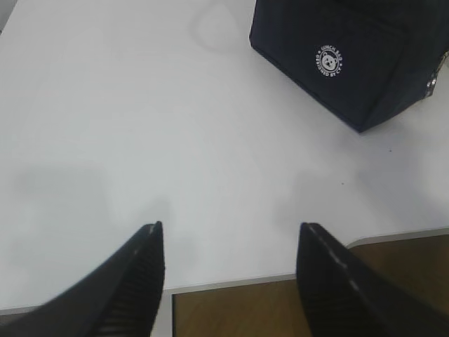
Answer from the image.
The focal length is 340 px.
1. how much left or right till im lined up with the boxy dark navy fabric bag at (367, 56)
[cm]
right: 12.7 centimetres
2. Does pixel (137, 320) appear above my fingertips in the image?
no
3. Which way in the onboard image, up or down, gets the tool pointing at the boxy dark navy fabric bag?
up
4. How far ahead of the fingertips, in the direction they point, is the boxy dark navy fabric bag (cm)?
23.0 centimetres
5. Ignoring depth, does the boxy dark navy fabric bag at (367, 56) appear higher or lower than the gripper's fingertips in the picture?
higher
